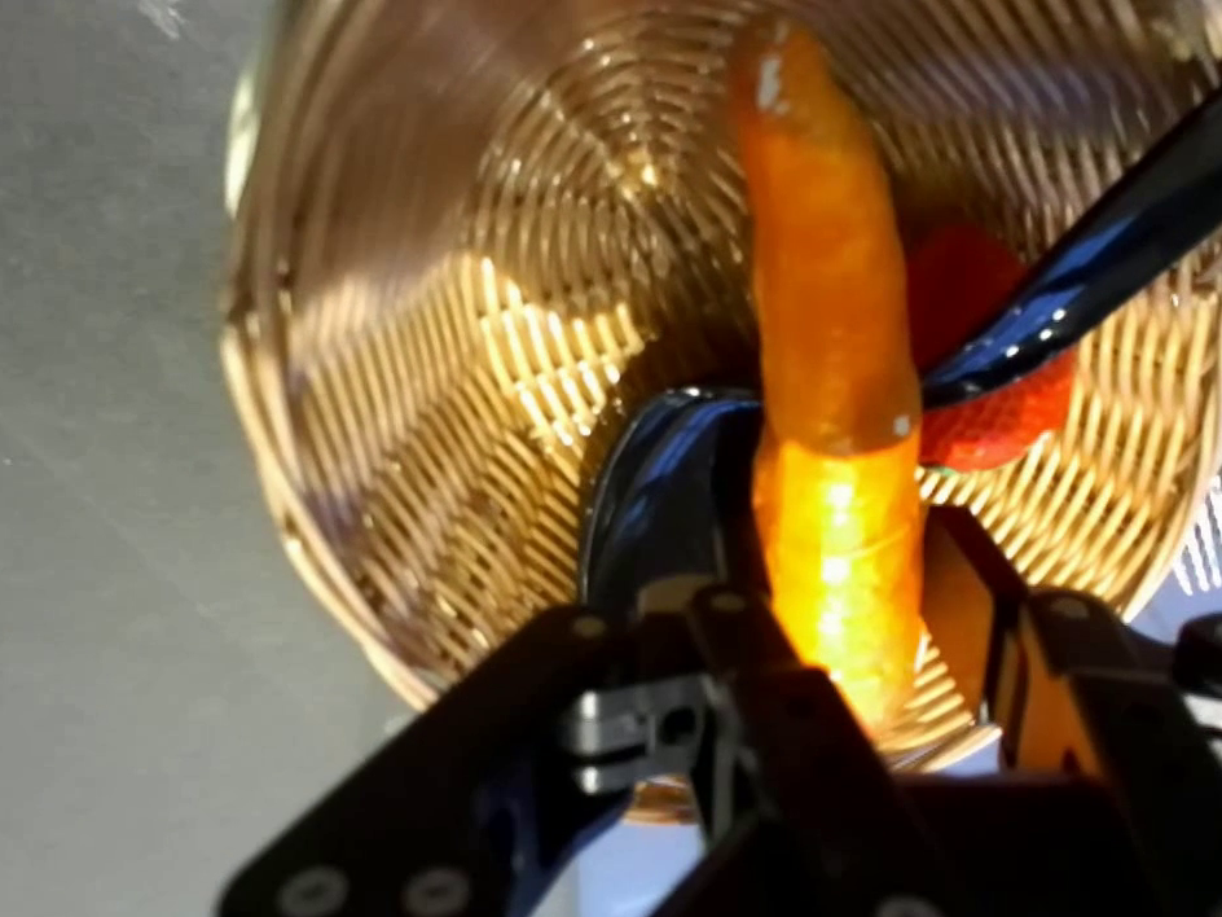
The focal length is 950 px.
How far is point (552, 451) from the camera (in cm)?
20.8
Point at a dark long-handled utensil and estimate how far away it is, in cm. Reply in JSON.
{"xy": [1143, 235], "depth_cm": 13.5}
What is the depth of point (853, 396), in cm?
14.7
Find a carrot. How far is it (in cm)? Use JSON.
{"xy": [823, 286], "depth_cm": 14.6}
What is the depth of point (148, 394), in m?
0.29
